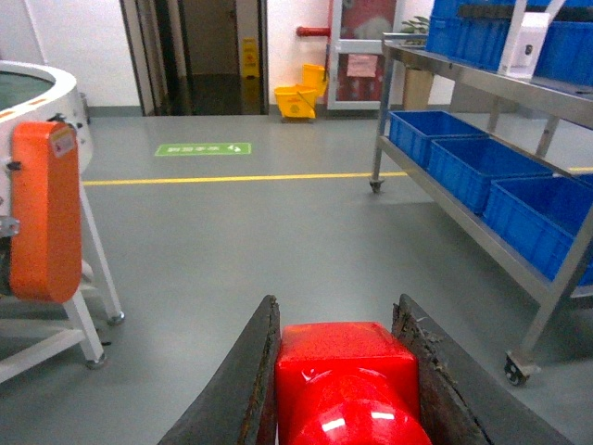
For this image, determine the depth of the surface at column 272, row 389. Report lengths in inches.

About 4.1 inches.

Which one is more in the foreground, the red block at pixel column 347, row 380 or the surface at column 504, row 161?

The red block at pixel column 347, row 380 is in front.

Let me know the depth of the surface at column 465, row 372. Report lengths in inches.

Maybe 2.7 inches.

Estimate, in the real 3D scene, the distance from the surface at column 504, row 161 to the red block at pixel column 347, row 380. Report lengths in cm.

About 190.1 centimetres, straight-line.

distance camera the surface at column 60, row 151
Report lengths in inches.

It's 35.8 inches away.

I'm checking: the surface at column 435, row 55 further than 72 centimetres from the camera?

Yes.

